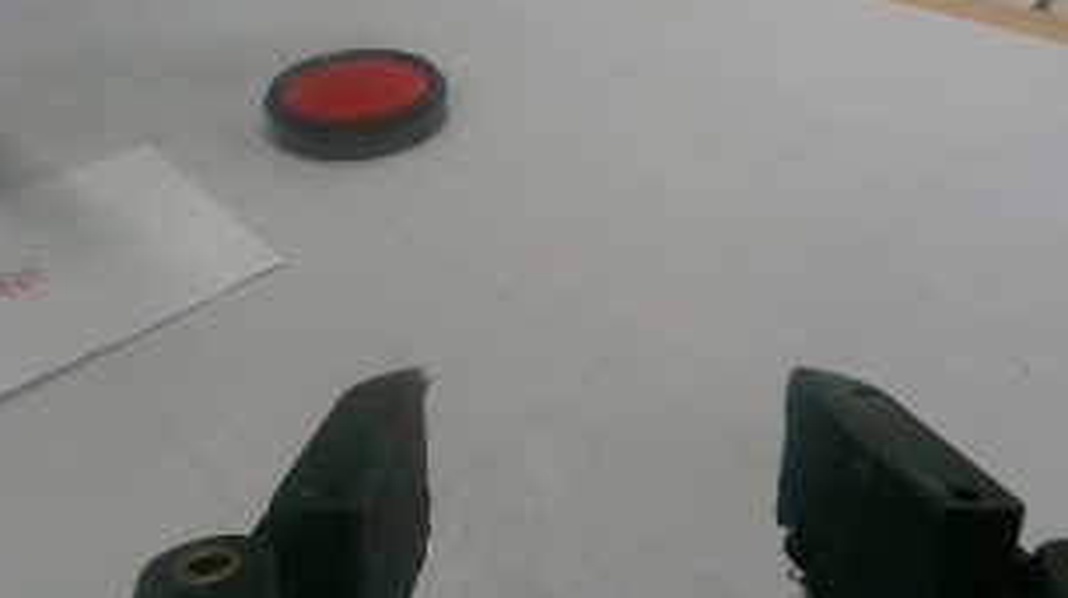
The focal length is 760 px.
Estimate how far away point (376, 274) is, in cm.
22.6
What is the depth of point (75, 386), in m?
0.20
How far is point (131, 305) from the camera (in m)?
0.22
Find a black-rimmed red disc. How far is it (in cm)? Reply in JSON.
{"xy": [355, 103], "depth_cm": 28.0}
